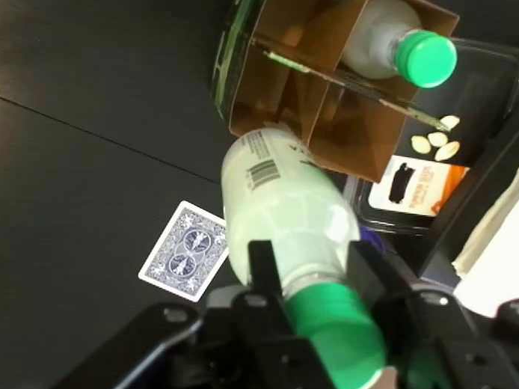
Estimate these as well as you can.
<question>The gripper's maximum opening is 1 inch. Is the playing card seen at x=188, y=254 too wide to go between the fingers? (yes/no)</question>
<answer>Yes.</answer>
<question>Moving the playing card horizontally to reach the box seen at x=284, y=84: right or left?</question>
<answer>Right.</answer>
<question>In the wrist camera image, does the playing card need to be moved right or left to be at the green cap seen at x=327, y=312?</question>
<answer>Right.</answer>
